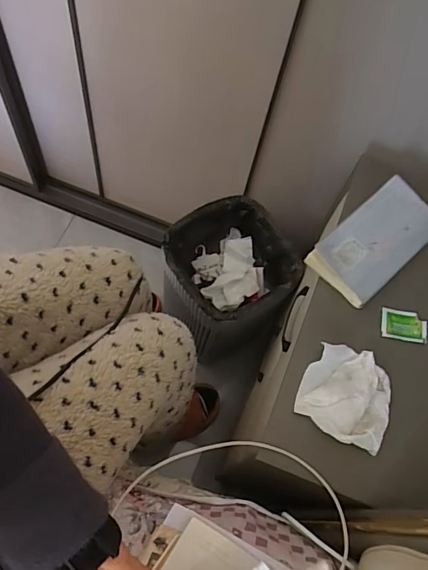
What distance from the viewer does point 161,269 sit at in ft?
3.907

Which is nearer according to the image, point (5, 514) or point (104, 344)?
point (5, 514)

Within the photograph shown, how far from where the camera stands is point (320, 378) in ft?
1.712

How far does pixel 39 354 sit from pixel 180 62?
612 mm

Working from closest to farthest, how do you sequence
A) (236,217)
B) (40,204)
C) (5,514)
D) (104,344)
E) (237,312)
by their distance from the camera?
(5,514) → (104,344) → (237,312) → (236,217) → (40,204)

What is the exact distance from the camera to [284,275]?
0.882 m

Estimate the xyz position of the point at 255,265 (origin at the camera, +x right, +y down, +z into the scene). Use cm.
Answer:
(8.3, -3.1, 94.8)

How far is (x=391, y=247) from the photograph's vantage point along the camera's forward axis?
625 mm

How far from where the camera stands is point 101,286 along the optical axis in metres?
0.555

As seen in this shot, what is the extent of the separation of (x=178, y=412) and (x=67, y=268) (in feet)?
0.808

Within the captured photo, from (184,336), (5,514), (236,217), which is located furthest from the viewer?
(236,217)

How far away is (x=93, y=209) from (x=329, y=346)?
0.830m

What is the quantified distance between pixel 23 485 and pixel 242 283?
669mm

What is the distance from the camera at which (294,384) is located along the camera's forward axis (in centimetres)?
52.6

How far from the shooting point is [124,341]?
0.499 metres

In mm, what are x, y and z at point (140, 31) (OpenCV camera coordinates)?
(-122, -396, 799)

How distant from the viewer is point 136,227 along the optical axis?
117.7cm

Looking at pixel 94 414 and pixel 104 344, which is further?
pixel 104 344

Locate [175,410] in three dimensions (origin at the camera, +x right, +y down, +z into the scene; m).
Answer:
(-0.055, 0.178, 0.595)

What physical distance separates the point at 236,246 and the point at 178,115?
1.046 ft

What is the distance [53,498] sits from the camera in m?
0.252

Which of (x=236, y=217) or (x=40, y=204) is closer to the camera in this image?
(x=236, y=217)

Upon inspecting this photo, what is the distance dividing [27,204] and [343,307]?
3.115ft
